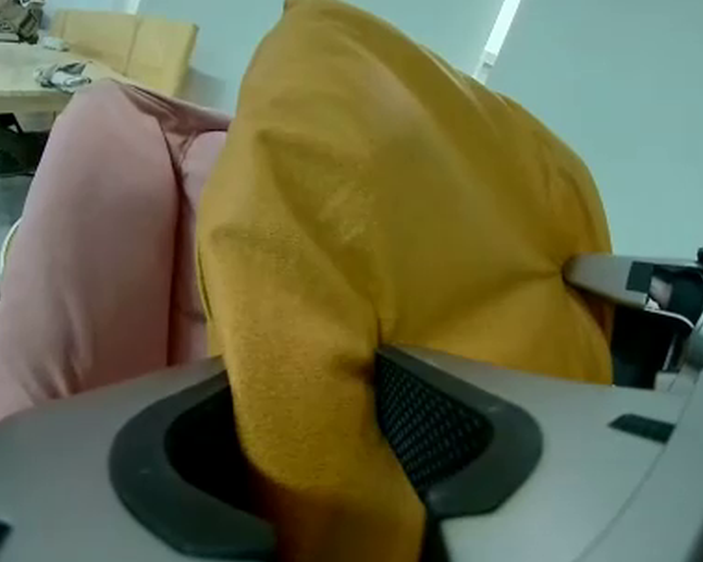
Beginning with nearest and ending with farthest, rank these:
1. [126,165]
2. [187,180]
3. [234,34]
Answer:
[126,165]
[187,180]
[234,34]

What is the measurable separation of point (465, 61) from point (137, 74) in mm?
1211

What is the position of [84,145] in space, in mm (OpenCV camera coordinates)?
(-220, -101, 148)

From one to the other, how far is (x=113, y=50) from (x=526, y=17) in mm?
1607

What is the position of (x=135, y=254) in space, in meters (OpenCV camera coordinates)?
(-0.184, -0.015, 0.198)

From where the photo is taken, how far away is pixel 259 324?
9.2cm

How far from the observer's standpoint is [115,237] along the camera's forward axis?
179mm

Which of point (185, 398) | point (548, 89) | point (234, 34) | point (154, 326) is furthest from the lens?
point (234, 34)

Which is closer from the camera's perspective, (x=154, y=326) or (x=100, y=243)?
(x=100, y=243)

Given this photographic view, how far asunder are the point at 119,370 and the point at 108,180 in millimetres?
161

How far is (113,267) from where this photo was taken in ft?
0.591

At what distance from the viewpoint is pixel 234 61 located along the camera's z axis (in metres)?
0.782

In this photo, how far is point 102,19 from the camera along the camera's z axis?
0.632 meters

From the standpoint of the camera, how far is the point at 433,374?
93mm

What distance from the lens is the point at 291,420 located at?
0.095 meters

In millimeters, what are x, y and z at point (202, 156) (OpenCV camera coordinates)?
(-158, -129, 247)

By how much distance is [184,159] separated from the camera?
0.247 metres

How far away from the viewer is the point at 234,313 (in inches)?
3.55

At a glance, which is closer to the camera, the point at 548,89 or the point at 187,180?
the point at 187,180

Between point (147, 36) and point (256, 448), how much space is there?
135.2 centimetres

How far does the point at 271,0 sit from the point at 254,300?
1.148 meters

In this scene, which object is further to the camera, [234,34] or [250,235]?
[234,34]

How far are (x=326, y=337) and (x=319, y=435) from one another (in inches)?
1.48
